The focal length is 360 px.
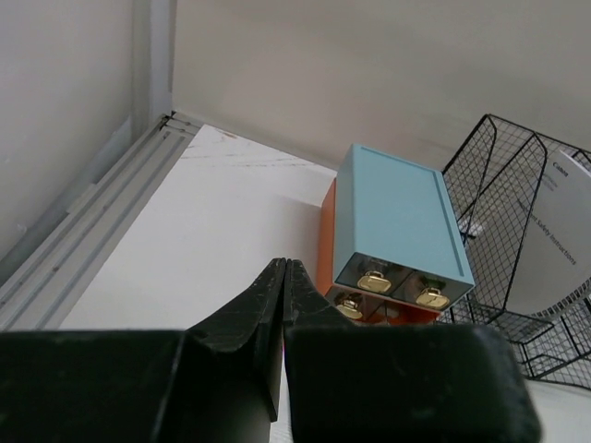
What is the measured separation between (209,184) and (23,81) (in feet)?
0.93

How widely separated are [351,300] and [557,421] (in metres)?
0.36

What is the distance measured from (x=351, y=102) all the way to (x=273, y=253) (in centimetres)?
32.9

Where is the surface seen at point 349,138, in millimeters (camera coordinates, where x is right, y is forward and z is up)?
(105, 736, 179)

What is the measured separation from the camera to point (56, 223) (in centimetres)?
60.8

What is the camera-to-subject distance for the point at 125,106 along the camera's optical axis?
0.73m

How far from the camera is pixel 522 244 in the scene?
0.54m

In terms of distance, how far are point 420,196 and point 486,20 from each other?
0.30 m

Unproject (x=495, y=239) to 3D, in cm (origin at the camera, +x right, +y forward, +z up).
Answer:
(33.6, 61.1, -2.2)

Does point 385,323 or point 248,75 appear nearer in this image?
point 385,323

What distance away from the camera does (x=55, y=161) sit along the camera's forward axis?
21.91 inches

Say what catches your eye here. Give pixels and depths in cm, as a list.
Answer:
- teal drawer box (398, 217): 48.6 cm

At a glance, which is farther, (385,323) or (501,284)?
(501,284)

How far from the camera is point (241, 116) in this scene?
742 millimetres

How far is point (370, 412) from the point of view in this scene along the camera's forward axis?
0.03 metres

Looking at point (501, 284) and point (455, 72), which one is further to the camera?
point (455, 72)

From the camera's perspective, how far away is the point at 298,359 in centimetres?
3.2

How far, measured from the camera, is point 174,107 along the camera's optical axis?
0.76m
